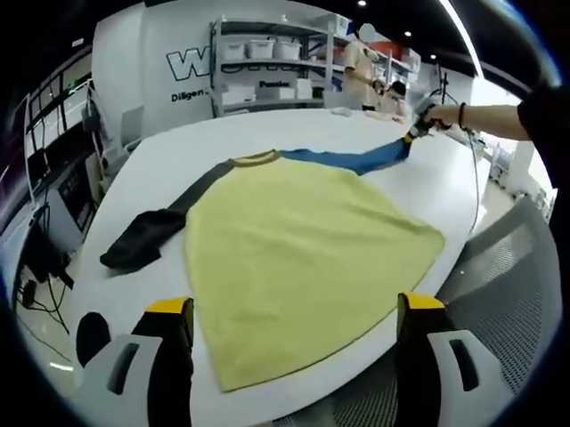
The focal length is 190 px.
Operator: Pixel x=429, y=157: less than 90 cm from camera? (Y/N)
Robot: Y.
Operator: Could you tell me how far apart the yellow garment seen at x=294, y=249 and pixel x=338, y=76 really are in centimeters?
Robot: 353.0
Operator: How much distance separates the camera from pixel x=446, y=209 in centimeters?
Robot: 31.4
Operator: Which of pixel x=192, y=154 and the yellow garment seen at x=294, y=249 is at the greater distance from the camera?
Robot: pixel x=192, y=154
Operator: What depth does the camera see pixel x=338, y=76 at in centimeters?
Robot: 260.2
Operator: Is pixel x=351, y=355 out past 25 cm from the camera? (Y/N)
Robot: N.
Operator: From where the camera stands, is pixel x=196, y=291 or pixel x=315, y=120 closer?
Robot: pixel x=196, y=291
